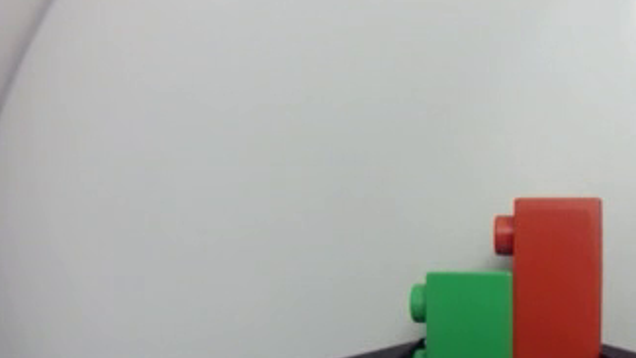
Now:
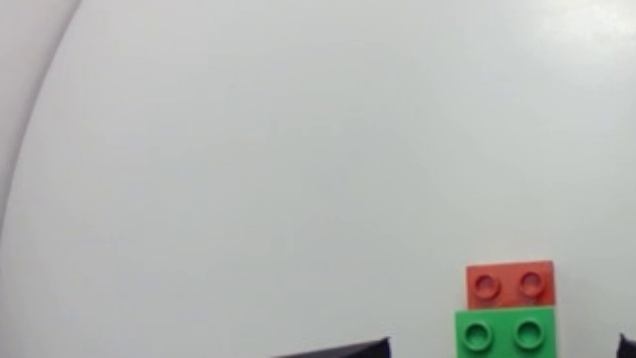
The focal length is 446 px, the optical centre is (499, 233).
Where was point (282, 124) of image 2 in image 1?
[488, 25]
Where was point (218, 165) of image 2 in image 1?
[363, 44]
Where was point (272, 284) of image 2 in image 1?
[416, 245]
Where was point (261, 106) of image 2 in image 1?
out of view
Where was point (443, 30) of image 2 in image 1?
out of view
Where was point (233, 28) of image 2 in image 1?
out of view
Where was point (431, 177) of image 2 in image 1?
out of view
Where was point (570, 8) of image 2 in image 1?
out of view
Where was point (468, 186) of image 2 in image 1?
out of view
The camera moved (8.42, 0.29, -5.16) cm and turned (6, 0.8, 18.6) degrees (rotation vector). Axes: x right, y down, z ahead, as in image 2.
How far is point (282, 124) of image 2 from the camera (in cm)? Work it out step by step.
Same point in image 1: (488, 25)
Lens distortion: too large to triangulate
Depth ≈ 20.5 cm
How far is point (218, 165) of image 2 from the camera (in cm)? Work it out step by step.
Same point in image 1: (363, 44)
Lens distortion: too large to triangulate
Depth ≈ 20.9 cm
